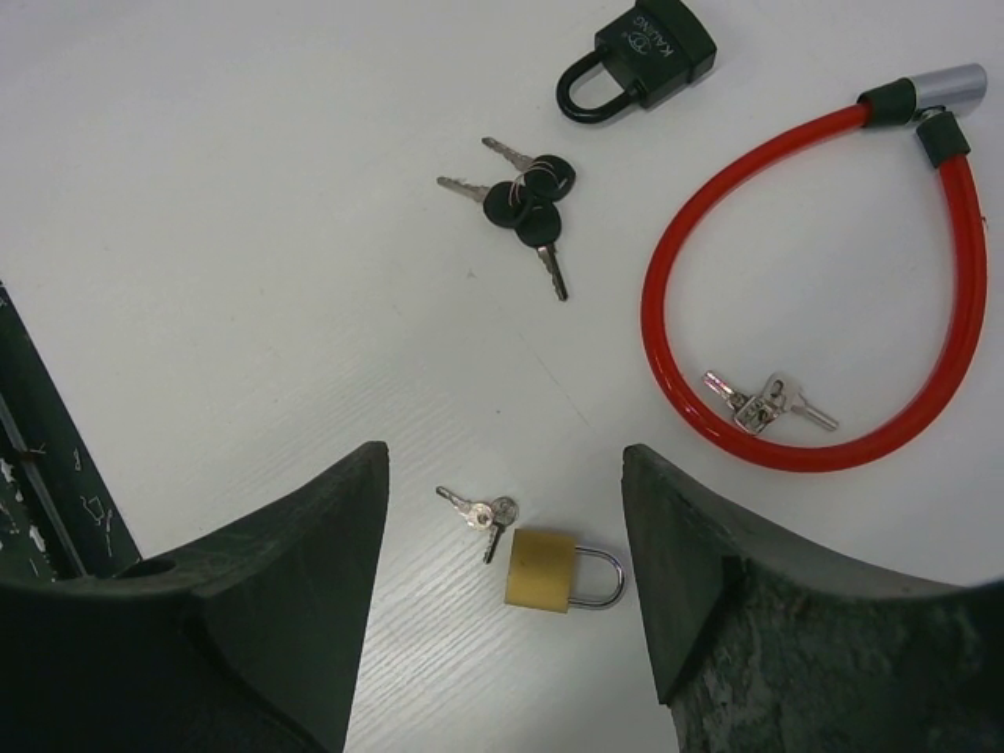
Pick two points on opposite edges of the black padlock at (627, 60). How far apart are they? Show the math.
Actual size ~ 5.3 cm
Edges: (605, 29), (656, 102)
Size in pixels = sqrt((656 - 605)**2 + (102 - 29)**2) = 89 px
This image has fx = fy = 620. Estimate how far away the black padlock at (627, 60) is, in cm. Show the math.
Depth = focal length * actual size / size in pixels = 620 * 5.3 / 89 = 36.9 cm
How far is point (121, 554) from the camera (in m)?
0.35
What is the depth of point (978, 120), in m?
0.34
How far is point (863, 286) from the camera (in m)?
0.33
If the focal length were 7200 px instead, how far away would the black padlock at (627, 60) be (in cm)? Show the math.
Depth = focal length * actual size / size in pixels = 7200 * 5.3 / 89 = 428.8 cm
